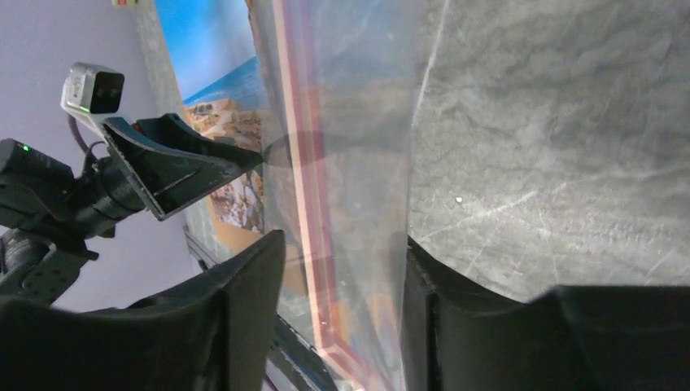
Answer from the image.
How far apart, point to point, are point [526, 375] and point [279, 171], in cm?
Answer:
About 35.1 centimeters.
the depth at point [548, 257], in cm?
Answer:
About 18.1 centimeters.
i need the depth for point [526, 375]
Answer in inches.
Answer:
About 1.6 inches.
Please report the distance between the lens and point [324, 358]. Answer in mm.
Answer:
About 405 millimeters.
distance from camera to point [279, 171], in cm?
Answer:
About 37.5 centimeters.
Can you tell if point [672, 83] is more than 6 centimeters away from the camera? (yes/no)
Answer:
Yes.
